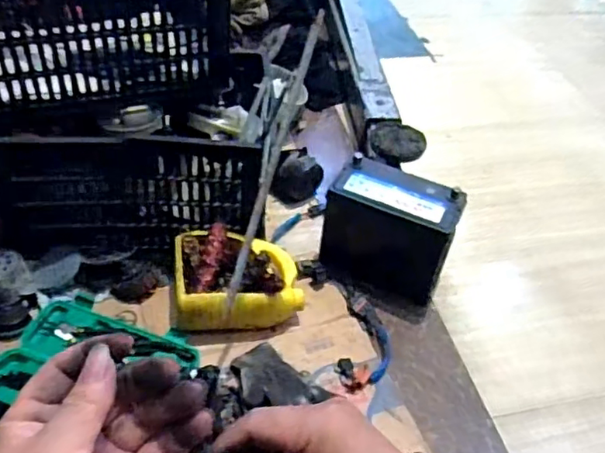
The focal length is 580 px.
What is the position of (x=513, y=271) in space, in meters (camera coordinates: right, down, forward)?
(0.494, 0.106, 1.364)

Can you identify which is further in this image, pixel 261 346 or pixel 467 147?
pixel 467 147

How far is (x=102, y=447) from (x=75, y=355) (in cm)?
4.9

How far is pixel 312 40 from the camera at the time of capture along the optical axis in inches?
33.53

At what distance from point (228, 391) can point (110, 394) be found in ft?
2.23

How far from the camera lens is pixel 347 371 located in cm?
99.3

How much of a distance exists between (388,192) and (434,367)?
1.063 feet

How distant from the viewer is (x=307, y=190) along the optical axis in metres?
1.30

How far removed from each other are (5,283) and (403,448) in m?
0.73

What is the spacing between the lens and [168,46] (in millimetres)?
1014

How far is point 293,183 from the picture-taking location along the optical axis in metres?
1.29

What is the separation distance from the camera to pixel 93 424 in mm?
278

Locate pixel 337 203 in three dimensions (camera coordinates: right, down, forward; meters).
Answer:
(0.065, -0.042, 1.082)

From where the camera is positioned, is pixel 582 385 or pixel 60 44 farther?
pixel 582 385

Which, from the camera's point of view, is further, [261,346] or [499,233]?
[499,233]

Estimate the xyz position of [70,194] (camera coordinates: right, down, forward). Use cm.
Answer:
(-41.6, -5.8, 104.6)

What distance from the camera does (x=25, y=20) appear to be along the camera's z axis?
2.970 feet

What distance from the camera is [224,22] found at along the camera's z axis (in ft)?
3.32

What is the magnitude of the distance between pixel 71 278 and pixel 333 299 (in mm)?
496

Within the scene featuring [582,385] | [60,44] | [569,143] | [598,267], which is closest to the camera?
[60,44]

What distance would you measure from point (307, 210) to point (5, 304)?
0.63 metres

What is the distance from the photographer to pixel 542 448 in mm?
957

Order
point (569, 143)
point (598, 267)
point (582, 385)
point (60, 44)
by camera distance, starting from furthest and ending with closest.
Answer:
1. point (569, 143)
2. point (598, 267)
3. point (582, 385)
4. point (60, 44)
